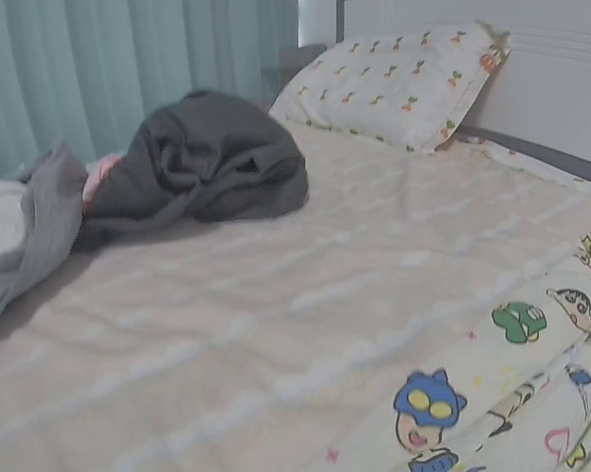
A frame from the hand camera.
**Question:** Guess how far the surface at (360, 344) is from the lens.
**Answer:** approx. 24.6 cm

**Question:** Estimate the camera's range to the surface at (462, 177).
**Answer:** approx. 59.0 cm

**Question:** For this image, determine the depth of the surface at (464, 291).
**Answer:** approx. 28.9 cm

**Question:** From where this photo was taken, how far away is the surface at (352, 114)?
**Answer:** approx. 91.0 cm

